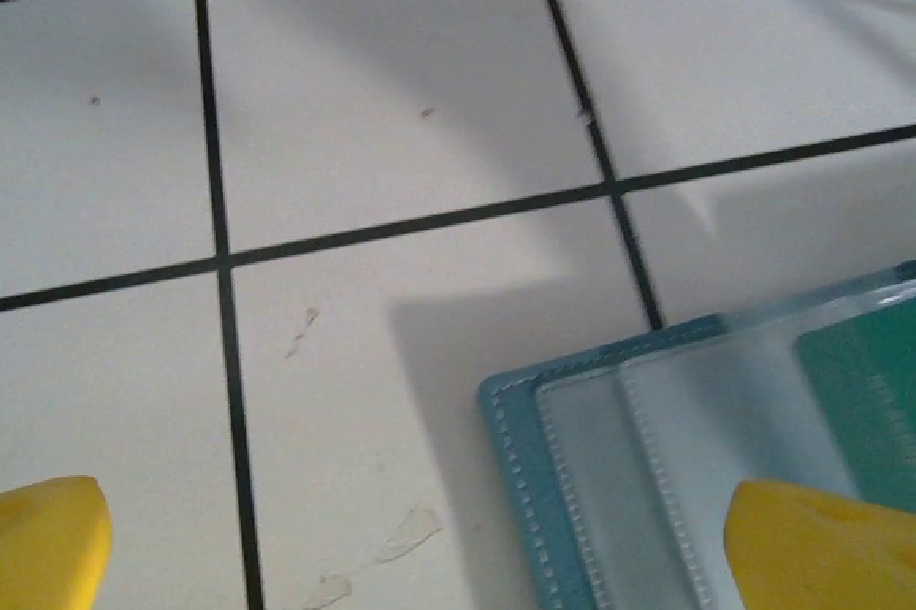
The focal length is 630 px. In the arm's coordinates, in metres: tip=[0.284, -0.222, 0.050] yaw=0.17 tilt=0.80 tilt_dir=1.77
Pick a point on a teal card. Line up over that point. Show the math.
Teal card: pixel (869, 390)
Where the gripper would land: (419, 509)
Gap right in the image ≈ 0.099 m
Gap up in the image ≈ 0.025 m
Image right, in the arm's axes = (cos(yaw), sin(yaw)) = (cos(0.17), sin(0.17)) = (0.986, 0.169)
Image up, in the arm's axes = (-sin(yaw), cos(yaw)) = (-0.169, 0.986)
Move = gap right × image right + gap up × image up = 0.099 × (0.986, 0.169) + 0.025 × (-0.169, 0.986) = (0.093, 0.041) m
Target = tip + move = (0.284, -0.222) + (0.093, 0.041) = (0.377, -0.181) m
Length of the move = √(0.093² + 0.041²) = 0.102 m
Lined up before moving (within 0.02 m)? 0.102 ≥ 0.02, so no
